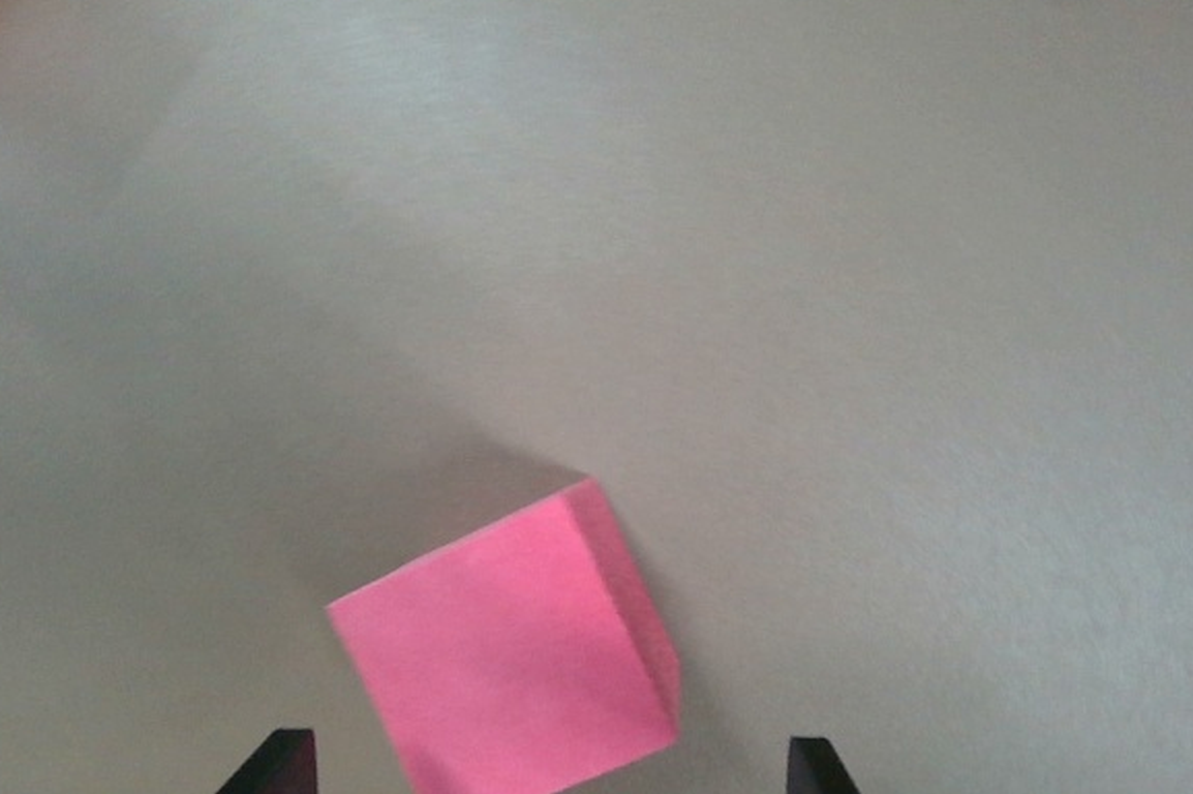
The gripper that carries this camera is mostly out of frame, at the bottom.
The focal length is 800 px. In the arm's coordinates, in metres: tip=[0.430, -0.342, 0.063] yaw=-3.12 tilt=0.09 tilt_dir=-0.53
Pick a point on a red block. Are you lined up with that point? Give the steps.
Red block: at (505, 683)
Where the gripper would land: (559, 760)
Offset right in the picture ≈ -0.012 m
Offset up in the picture ≈ 0.017 m
Picture right, in the arm's axes = (cos(yaw), sin(yaw)) = (cos(-3.12), sin(-3.12)) = (-1.000, -0.022)
Picture up, in the arm's axes = (-sin(yaw), cos(yaw)) = (0.022, -1.000)
Move = offset right × picture right + offset up × picture up = -0.012 × (-1.000, -0.022) + 0.017 × (0.022, -1.000) = (0.012, -0.017) m
Target = tip + move = (0.430, -0.342) + (0.012, -0.017) = (0.442, -0.359) m
Distance to move = √(0.012² + (-0.017)²) = 0.021 m
Lined up (within 0.02 m)? 0.021 ≥ 0.02, so no
